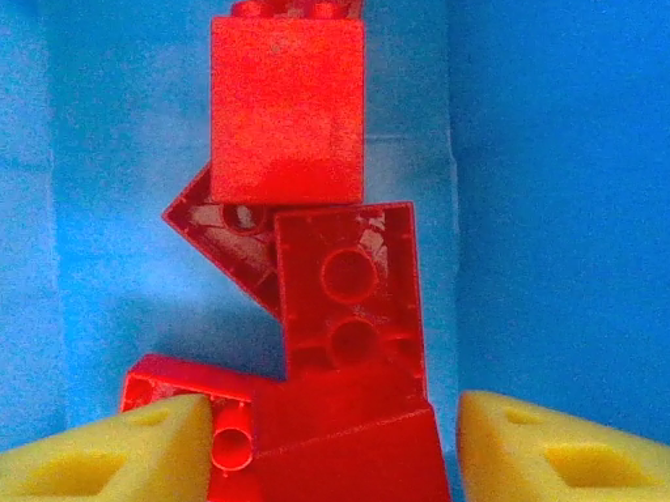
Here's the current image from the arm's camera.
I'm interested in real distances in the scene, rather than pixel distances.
The estimated distance from the spot at pixel 588,450 to the spot at pixel 143,110 is 15 cm.
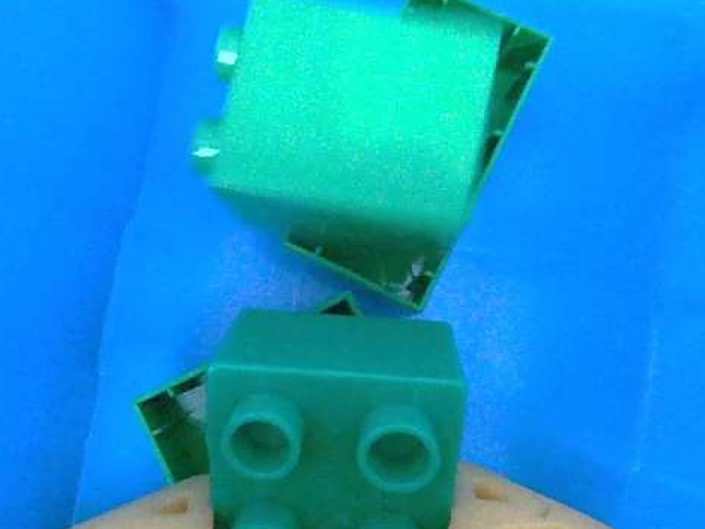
The estimated distance from the spot at pixel 672,377 to the spot at pixel 287,30 is 11 cm.
